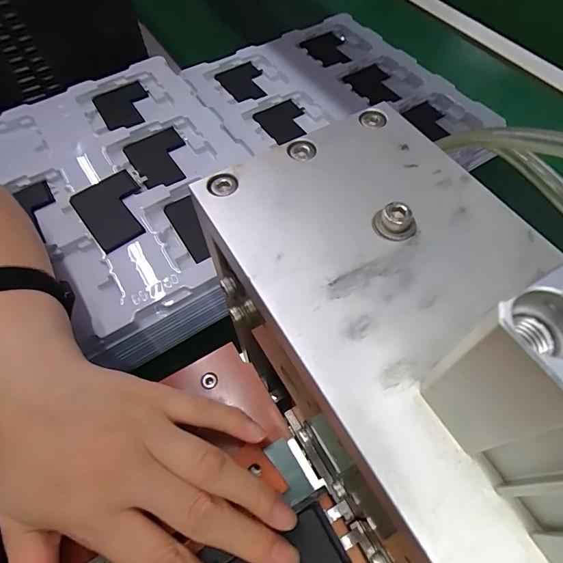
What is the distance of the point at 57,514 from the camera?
164 mm

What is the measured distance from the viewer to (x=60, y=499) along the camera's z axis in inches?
6.42

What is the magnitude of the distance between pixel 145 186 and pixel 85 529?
11.32 inches

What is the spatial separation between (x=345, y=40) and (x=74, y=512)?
2.013ft

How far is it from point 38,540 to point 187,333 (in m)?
0.196

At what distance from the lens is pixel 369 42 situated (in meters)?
0.554

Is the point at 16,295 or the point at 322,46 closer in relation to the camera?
the point at 16,295

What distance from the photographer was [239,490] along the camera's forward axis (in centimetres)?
16.9

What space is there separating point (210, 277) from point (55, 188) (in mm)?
195

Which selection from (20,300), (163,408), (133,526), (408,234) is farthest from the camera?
(20,300)

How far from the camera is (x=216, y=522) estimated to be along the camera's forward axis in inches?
6.56

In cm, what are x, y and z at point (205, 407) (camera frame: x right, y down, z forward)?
(-3.7, 6.1, 18.9)

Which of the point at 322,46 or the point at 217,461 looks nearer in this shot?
the point at 217,461

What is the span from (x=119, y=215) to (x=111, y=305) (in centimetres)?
8.5

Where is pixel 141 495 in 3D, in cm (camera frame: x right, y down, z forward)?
(-5.8, 9.0, 16.3)

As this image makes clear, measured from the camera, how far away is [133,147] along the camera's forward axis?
1.334 ft

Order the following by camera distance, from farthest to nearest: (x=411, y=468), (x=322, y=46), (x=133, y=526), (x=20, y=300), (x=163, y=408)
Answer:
(x=322, y=46)
(x=20, y=300)
(x=163, y=408)
(x=133, y=526)
(x=411, y=468)

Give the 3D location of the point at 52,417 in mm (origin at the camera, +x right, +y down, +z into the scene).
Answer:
(-106, 63, 180)

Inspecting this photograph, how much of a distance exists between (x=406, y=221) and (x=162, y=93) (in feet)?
1.361

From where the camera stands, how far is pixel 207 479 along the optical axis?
16.8cm

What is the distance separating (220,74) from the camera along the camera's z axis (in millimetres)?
516

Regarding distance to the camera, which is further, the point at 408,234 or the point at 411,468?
the point at 408,234

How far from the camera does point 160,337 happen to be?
335 mm
